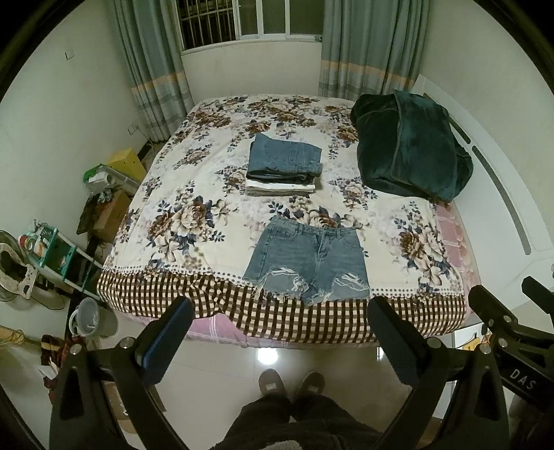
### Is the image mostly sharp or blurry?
Mostly sharp

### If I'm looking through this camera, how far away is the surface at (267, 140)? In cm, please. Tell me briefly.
The depth is 86.8 centimetres.

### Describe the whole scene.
A bed with a floral cover and a checked border fills the middle of a room with pale walls, below a window with grey-green curtains. Denim shorts, a stack of folded clothes and a dark green bundle lie on the bed, and assorted items are piled along the left wall. Black gripper parts show at the lower left and right, and a person's feet and dark-clothed legs are at the bottom.

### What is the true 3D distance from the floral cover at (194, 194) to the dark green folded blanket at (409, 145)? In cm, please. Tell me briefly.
Approximately 109.1 centimetres.

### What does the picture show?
A wide-angle view of a bedroom, with denim clothes laid on a bed with a floral cover.

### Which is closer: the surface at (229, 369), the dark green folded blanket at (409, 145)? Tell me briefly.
Looks like the dark green folded blanket at (409, 145).

